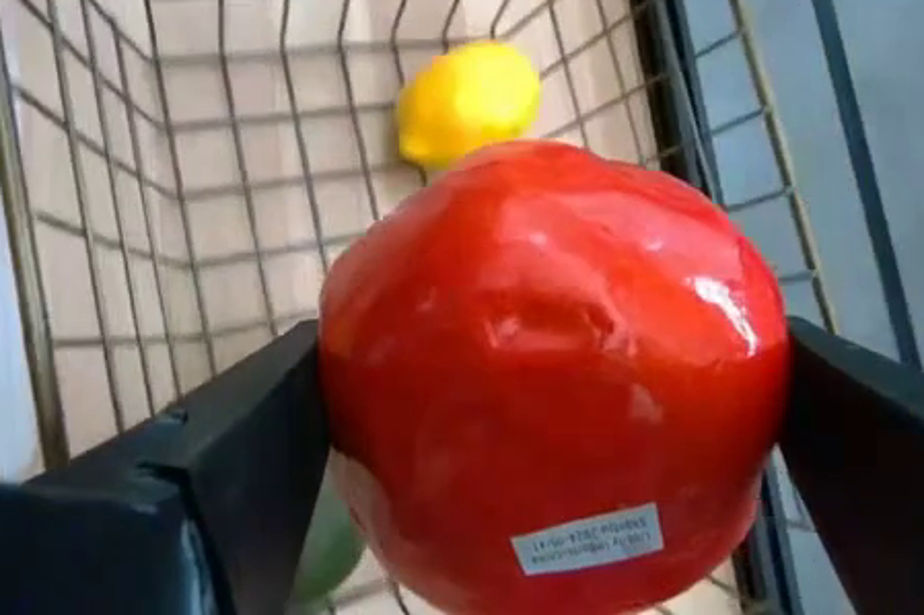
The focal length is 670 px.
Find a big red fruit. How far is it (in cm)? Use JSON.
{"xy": [556, 369], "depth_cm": 8.2}
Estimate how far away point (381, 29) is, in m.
0.31
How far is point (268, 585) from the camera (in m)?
0.08
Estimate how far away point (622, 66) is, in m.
0.35
